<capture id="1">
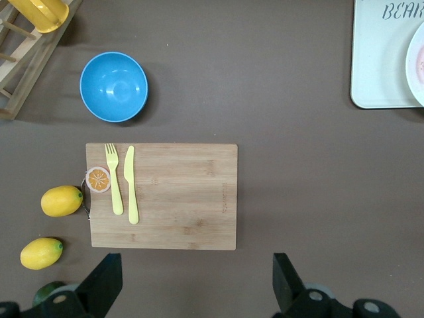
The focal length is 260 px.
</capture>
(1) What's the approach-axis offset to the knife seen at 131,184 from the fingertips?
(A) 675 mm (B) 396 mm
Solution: B
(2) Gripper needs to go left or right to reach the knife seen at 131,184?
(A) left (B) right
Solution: A
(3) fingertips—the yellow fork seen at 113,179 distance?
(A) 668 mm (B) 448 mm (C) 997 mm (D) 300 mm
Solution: B
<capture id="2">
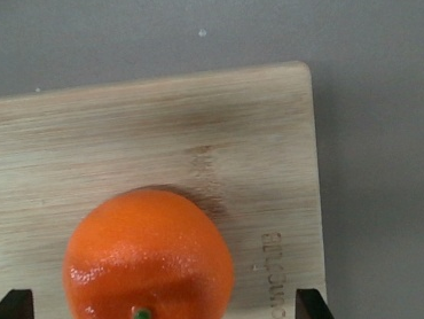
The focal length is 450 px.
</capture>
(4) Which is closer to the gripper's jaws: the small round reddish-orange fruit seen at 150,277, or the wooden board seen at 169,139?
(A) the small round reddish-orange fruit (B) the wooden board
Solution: A
